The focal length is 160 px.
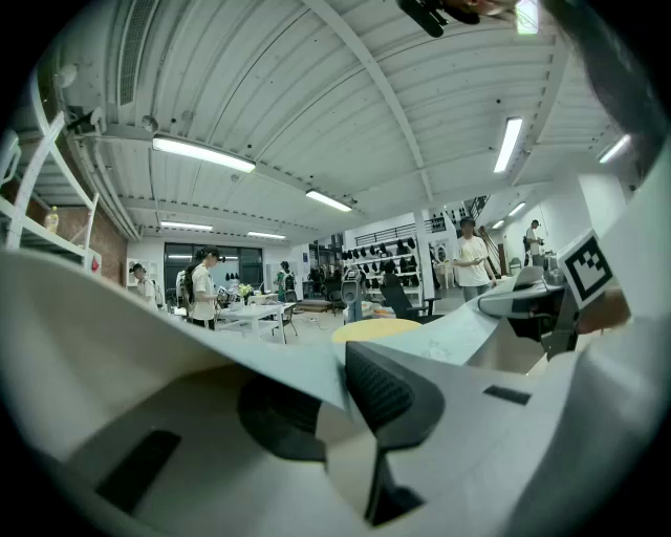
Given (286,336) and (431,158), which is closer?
(431,158)

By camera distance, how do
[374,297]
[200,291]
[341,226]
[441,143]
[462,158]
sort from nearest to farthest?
[200,291] → [441,143] → [462,158] → [374,297] → [341,226]

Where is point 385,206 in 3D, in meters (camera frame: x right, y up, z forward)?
(1.365, 1.671, 4.064)

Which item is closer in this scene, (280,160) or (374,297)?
(280,160)

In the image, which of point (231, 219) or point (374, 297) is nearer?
point (231, 219)

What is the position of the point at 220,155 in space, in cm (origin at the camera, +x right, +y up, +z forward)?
(-125.2, 121.6, 128.3)

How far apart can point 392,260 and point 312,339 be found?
2.497 m

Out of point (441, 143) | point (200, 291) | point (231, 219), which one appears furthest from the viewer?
point (231, 219)

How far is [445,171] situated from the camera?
2.420m

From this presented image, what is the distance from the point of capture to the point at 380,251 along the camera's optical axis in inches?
152.53

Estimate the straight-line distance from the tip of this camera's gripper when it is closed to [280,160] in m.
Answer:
2.697

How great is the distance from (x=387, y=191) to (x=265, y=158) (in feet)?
8.444

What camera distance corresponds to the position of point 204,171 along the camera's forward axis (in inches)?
72.73

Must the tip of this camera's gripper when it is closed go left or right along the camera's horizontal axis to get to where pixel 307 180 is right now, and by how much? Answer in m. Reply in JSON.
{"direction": "left", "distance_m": 0.521}

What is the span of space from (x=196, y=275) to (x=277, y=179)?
178.8cm

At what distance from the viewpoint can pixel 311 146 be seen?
6.127 feet

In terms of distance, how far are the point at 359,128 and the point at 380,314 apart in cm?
312.6

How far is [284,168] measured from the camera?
7.390 feet

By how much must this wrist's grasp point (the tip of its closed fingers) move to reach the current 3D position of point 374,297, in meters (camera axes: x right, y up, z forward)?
(1.073, -0.784, 4.112)

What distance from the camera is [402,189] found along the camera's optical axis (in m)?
3.192

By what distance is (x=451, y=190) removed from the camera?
3106 millimetres

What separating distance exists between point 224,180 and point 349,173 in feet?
7.264

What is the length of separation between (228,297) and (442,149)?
3.602 m

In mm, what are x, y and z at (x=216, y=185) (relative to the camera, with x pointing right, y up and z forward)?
(-2137, 1474, 2256)

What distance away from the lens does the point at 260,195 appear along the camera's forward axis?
9.596 ft

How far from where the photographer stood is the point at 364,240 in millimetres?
6134

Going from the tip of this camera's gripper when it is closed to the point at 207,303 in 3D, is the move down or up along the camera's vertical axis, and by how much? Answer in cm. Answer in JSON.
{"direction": "down", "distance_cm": 34.2}
